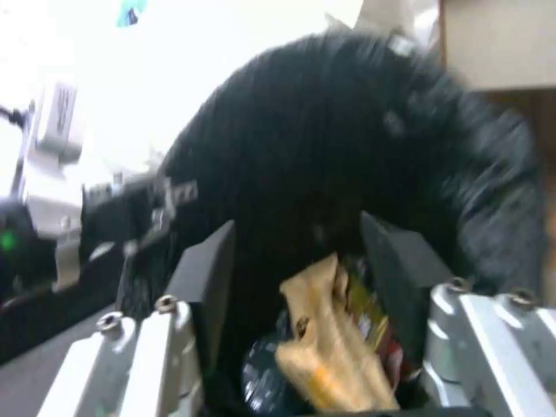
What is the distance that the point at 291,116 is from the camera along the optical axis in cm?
27.9

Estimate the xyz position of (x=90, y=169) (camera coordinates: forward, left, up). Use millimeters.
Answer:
(477, 317, 46)

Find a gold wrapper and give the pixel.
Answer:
(365,310)

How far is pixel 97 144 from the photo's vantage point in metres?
0.478

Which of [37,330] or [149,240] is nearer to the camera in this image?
[149,240]

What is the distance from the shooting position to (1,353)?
535 mm

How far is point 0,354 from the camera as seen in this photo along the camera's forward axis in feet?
1.754

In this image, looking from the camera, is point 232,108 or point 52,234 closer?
point 52,234

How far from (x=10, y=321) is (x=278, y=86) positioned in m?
0.612

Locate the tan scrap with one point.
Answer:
(325, 341)

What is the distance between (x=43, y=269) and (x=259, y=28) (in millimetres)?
472

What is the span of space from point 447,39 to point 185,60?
1.751 ft

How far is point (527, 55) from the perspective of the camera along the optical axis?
469 millimetres

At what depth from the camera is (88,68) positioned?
485 millimetres

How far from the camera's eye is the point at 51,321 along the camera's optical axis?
0.551 meters

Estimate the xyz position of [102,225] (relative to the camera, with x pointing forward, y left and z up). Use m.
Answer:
(0.217, 0.135, -0.011)

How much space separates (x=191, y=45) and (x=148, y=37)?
0.076m

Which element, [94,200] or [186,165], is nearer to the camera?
[94,200]

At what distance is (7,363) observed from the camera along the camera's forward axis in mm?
545
